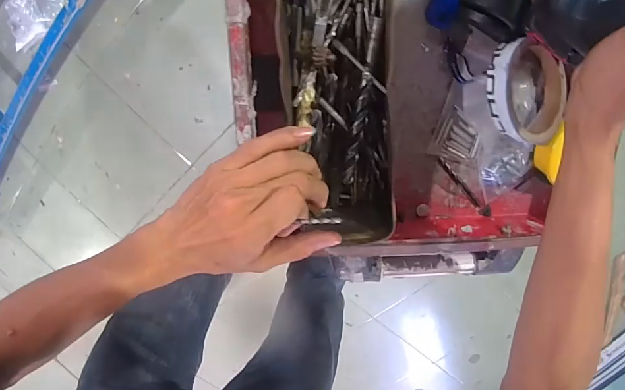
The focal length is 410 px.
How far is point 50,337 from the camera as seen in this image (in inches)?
10.44

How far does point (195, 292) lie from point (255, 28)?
407 mm

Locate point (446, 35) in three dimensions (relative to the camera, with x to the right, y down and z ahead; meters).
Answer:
(0.118, -0.136, 0.319)

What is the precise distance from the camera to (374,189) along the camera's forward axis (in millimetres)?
373

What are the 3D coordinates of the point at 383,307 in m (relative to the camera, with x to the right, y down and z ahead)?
(0.244, 0.392, 1.351)

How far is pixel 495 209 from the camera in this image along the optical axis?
0.40 m

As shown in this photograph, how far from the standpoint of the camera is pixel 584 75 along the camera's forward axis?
0.638 feet

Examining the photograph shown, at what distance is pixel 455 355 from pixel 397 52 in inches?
58.20

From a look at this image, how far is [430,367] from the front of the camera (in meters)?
1.50

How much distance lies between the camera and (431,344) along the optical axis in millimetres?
1459

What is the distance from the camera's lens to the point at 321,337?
599 mm

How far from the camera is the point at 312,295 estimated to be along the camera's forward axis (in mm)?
644

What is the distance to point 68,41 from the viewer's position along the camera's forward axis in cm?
89.7

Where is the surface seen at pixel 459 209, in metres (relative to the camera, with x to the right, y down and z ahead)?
(0.154, 0.017, 0.406)

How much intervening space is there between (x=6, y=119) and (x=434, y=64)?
103.6 cm
